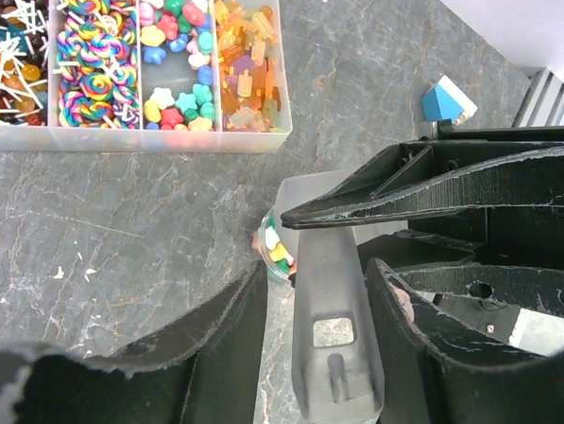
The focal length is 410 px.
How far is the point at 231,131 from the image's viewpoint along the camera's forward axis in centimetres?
43.7

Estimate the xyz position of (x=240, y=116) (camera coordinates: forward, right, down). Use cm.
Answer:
(44.0, -4.3, -10.0)

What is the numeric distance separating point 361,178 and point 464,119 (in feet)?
1.337

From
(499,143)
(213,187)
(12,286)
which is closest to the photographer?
(499,143)

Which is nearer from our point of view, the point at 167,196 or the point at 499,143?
the point at 499,143

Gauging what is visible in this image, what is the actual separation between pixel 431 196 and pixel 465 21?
0.603 metres

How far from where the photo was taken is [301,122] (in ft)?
1.611

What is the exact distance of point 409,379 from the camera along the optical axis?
7.0 centimetres

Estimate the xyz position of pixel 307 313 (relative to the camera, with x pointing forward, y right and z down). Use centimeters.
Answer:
(12.3, 0.8, 3.1)

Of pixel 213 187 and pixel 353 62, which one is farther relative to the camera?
pixel 353 62

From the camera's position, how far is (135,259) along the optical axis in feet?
1.344

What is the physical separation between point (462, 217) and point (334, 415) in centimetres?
11.8

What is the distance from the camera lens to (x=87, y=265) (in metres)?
0.398

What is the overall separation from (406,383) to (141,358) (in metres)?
0.046

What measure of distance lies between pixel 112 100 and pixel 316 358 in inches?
14.87

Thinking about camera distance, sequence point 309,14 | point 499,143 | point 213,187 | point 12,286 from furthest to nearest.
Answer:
point 309,14, point 213,187, point 12,286, point 499,143

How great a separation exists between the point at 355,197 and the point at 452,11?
57.4cm

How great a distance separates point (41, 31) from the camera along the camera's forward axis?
403 mm

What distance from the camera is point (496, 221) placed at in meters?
0.174

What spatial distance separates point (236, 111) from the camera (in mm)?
443

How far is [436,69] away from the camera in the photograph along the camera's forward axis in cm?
56.9

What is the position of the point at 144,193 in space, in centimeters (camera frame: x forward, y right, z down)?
(42.6, -13.7, -1.8)
